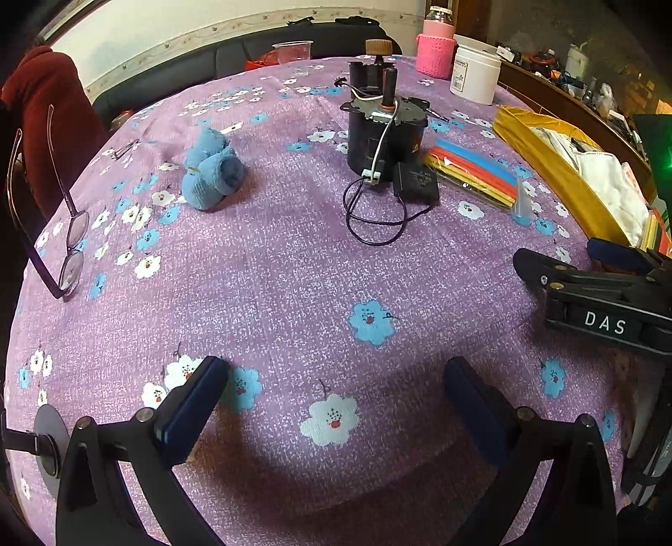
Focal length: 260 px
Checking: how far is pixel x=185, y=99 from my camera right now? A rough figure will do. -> 0.37 meters
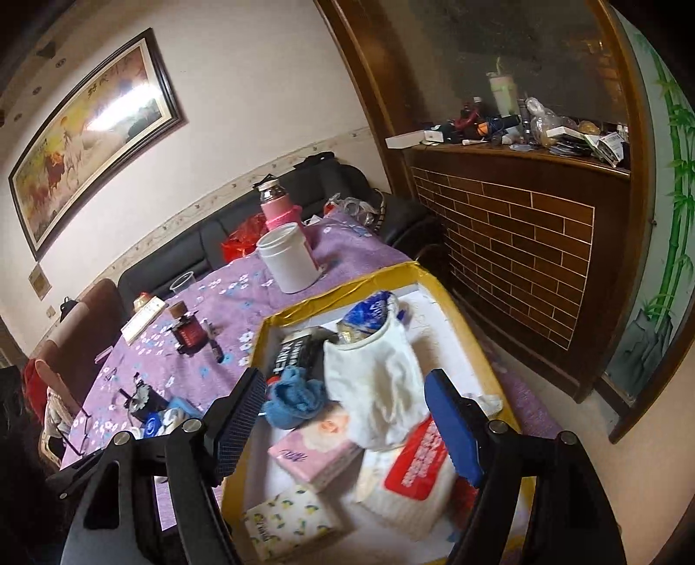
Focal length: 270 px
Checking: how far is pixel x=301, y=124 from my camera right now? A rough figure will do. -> 1.49 meters
